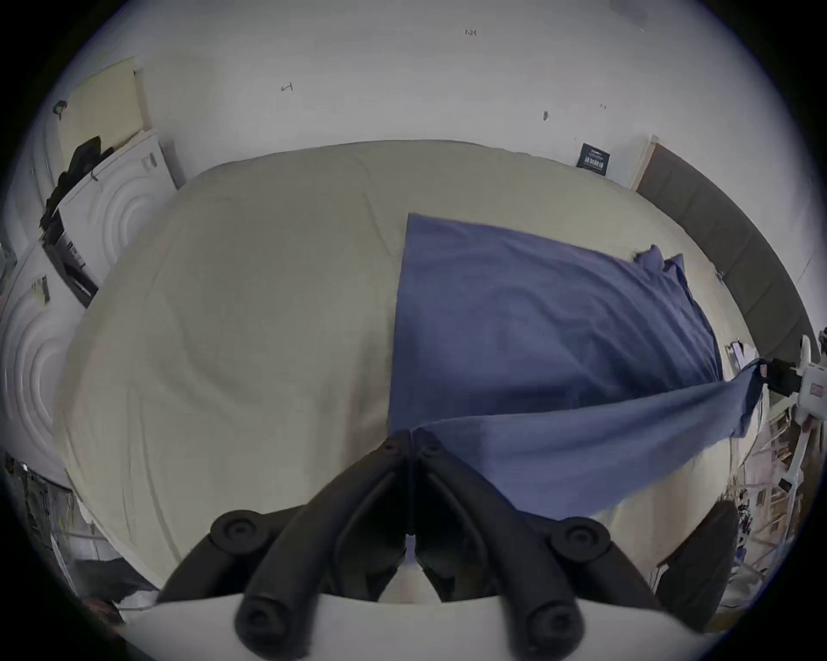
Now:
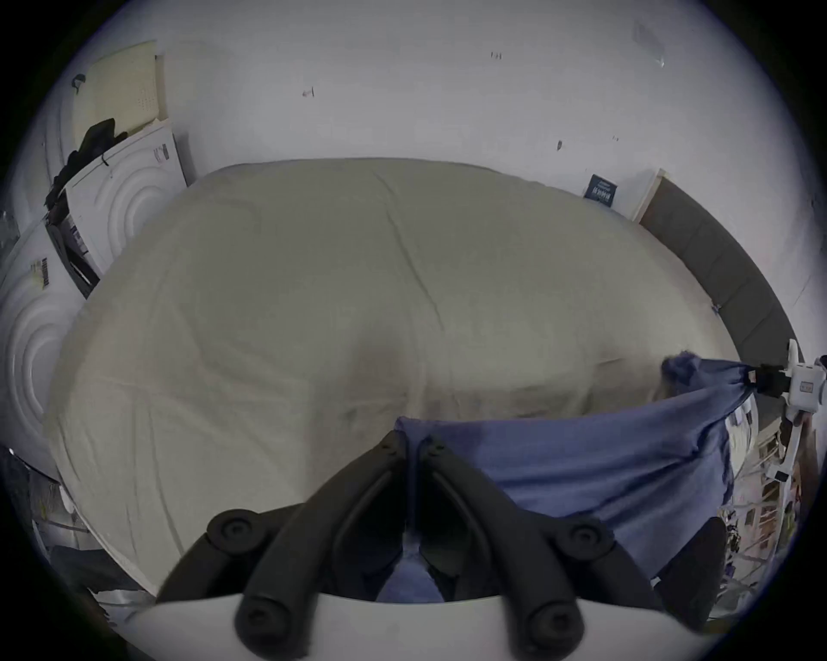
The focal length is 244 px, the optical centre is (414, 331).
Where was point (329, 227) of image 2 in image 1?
[306, 220]
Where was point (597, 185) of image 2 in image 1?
[589, 154]
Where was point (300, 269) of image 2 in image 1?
[277, 264]
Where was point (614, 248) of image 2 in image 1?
[608, 214]
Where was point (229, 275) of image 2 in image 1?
[214, 278]
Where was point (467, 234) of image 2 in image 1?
[446, 211]
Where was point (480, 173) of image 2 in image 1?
[465, 151]
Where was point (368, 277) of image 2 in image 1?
[342, 264]
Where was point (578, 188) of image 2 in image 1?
[569, 158]
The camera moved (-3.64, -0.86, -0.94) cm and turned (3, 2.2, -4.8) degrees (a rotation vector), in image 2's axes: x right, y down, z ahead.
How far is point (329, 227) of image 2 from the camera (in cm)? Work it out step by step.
Same point in image 1: (306, 220)
Lens distortion: too large to triangulate
Depth by eye ≈ 37.3 cm
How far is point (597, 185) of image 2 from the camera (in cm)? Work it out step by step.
Same point in image 1: (589, 154)
Lens distortion: too large to triangulate
Depth by eye ≈ 77.9 cm
